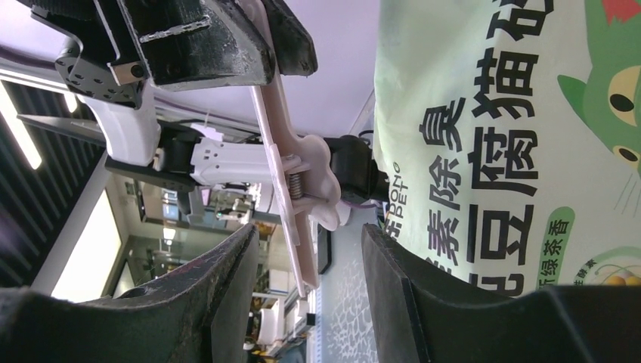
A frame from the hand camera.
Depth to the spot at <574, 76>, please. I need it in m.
0.132 meters
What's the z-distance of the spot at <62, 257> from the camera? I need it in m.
3.182 meters
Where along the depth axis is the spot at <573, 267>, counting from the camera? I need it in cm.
13.8 centimeters
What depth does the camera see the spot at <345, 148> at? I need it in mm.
466 millimeters
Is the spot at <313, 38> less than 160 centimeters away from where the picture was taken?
Yes
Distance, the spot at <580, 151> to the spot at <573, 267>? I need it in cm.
4.9 centimeters
